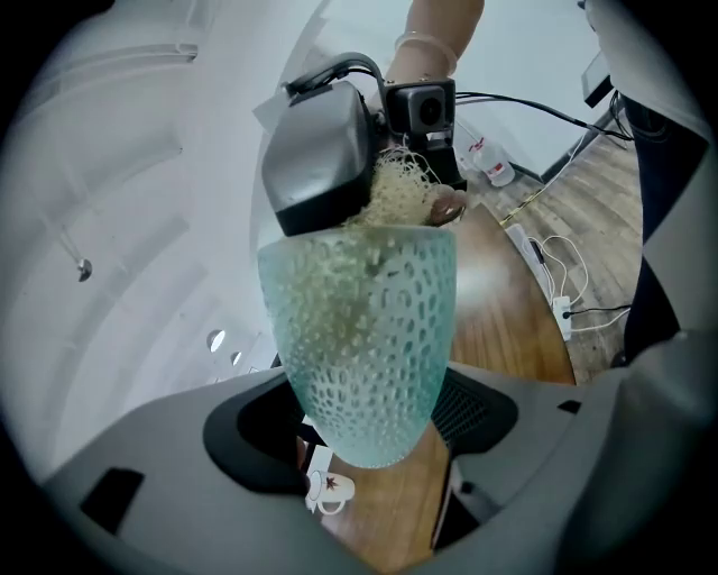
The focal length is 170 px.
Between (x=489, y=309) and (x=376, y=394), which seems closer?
(x=376, y=394)

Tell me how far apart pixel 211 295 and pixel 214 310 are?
452 millimetres

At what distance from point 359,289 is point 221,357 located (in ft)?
20.400

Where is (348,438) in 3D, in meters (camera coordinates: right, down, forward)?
(-0.008, 0.095, 0.082)

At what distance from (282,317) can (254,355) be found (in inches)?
257.22

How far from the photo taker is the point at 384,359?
0.203 ft

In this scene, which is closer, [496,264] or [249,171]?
[496,264]

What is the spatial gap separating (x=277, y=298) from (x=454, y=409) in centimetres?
10.8

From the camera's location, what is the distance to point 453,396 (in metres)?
0.075

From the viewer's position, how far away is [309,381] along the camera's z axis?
0.071 meters

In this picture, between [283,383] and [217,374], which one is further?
[217,374]

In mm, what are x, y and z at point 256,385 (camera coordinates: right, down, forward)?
(-51, 50, 68)

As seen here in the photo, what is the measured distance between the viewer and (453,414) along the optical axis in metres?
0.075

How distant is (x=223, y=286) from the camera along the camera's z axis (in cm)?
343.9

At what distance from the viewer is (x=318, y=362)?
0.066 m

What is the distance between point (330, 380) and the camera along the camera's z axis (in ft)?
0.222

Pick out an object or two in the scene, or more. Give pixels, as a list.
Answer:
- pale green dimpled glass cup (366,338)

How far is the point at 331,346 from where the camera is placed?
62 mm
